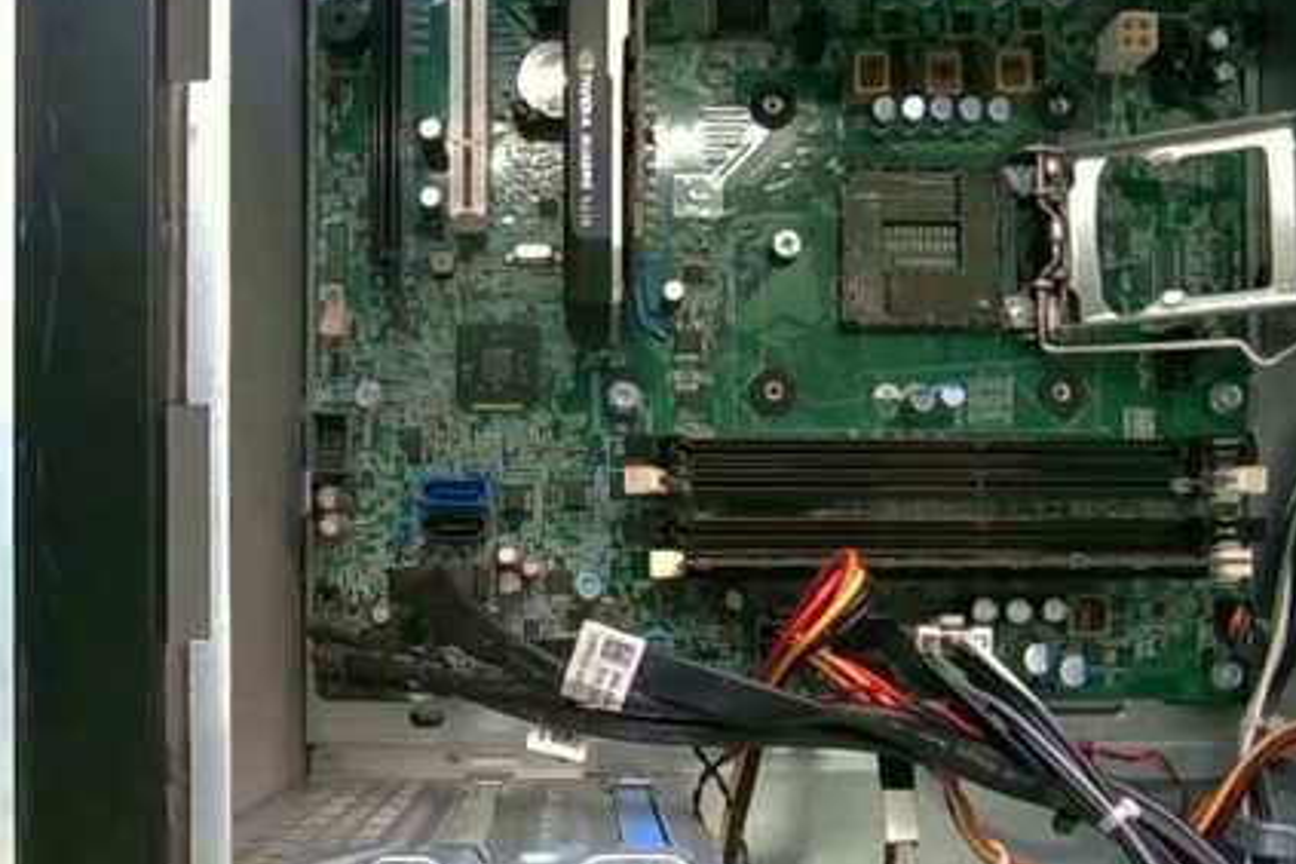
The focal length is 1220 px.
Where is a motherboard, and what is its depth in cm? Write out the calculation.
Pixel: (687, 142)
Edge pixels: (317, 280), (1248, 280)
Span in the image = 1248 - 317 = 931 px
Real span ≈ 23.7 cm
Distance from the camera = focal length · real span / span in the image = 1220 · 23.7 / 931 = 31.1 cm
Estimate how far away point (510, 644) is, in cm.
25.3
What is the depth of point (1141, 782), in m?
0.319
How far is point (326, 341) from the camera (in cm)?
31.5
